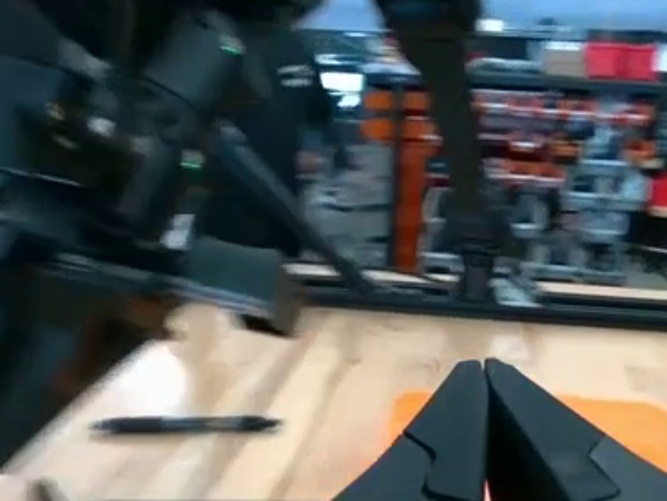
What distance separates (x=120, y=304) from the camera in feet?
0.758

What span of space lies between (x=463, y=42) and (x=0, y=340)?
42.5 centimetres

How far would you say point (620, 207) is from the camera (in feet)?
6.512

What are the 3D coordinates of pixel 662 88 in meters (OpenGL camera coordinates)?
(1.150, 0.572, -1.924)

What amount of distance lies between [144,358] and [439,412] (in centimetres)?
56.2

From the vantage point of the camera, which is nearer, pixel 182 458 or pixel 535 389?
pixel 535 389

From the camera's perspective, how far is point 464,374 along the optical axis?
0.311 feet

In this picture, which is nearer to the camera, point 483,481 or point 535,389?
point 483,481

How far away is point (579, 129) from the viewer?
202.1cm

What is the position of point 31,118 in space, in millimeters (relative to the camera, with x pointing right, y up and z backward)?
(-94, 41, -204)

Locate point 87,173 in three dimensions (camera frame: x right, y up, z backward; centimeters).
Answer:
(-8.4, 2.6, -21.9)

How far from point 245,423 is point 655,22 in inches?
175.68

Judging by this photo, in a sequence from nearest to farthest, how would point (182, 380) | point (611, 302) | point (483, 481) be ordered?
point (483, 481) < point (182, 380) < point (611, 302)

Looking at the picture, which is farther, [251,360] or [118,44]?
[251,360]

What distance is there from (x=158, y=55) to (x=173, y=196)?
61 mm

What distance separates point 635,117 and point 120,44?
82.81 inches

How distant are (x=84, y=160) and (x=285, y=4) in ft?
0.462

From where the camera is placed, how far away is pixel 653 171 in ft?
6.825

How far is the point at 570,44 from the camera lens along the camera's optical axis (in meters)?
1.995

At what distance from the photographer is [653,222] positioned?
224.0 cm

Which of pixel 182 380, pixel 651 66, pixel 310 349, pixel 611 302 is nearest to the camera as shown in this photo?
pixel 182 380

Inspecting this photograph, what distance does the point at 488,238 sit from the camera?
691 mm

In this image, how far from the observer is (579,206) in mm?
2047
